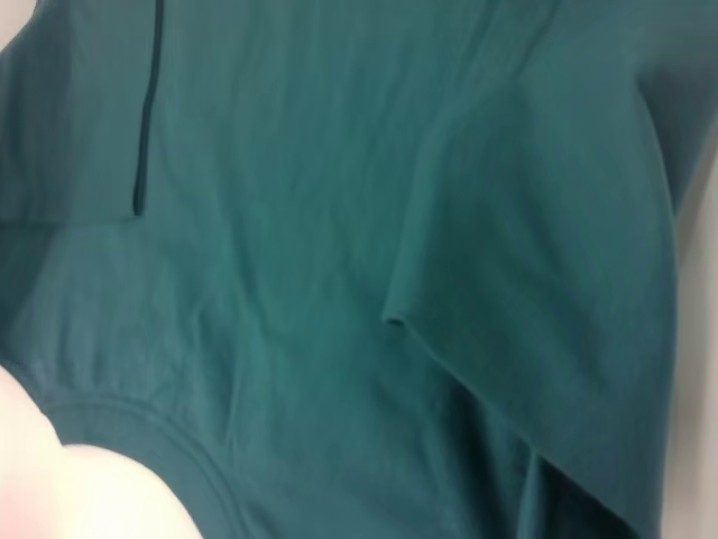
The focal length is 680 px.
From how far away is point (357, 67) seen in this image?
1.028 ft

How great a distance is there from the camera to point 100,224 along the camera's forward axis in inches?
16.12

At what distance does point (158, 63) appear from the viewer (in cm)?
39.9

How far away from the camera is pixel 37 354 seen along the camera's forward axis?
412 millimetres

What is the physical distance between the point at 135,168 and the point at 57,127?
90mm

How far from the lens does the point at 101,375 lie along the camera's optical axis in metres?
0.377

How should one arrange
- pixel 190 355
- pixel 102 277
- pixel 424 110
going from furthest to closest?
pixel 102 277 → pixel 190 355 → pixel 424 110

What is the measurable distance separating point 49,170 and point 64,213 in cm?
3.6

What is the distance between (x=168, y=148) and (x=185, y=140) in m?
0.014

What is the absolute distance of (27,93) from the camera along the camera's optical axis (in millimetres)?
458

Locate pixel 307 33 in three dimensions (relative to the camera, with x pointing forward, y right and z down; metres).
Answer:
(0.334, -0.028, -0.117)

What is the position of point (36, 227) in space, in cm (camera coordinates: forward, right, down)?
(45.0, -21.6, -2.9)

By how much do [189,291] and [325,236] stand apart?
87 millimetres

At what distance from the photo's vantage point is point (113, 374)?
1.219 ft

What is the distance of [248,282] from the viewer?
332mm

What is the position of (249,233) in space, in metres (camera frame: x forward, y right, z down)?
(0.339, -0.058, -0.019)

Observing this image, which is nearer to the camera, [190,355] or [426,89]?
[426,89]

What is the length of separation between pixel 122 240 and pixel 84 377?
0.080m

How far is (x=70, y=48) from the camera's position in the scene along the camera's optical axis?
1.479 ft

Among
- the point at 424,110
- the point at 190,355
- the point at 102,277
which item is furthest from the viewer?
the point at 102,277

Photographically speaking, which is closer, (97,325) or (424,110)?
(424,110)

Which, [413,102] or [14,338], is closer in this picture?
[413,102]

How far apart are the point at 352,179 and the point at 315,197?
2.1 cm
